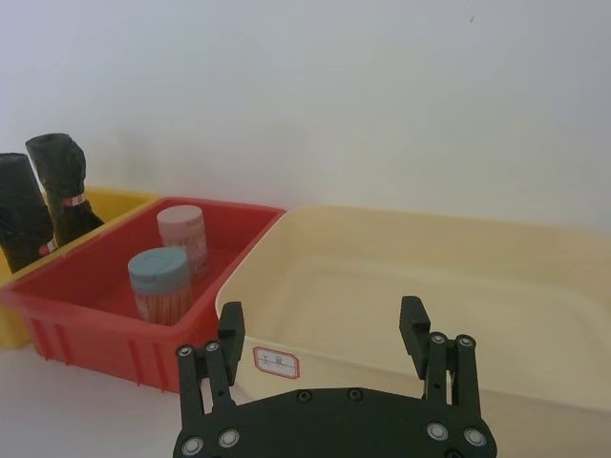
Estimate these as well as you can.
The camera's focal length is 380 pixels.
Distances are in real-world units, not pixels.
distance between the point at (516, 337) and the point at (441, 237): 13.2 centimetres
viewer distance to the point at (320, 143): 44.2 centimetres
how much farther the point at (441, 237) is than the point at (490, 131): 5.8 centimetres
